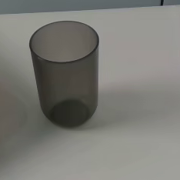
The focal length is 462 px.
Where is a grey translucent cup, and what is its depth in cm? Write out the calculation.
Location: (64, 73)
Opposite edges: (64, 21), (64, 127)
Size in the image = 127 - 21 = 106 px
Actual size ≈ 11.2 cm
Depth = focal length · actual size / size in the image = 462 · 11.2 / 106 = 48.8 cm
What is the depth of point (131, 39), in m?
0.61
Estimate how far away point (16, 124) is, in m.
0.52
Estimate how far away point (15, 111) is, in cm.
53.7
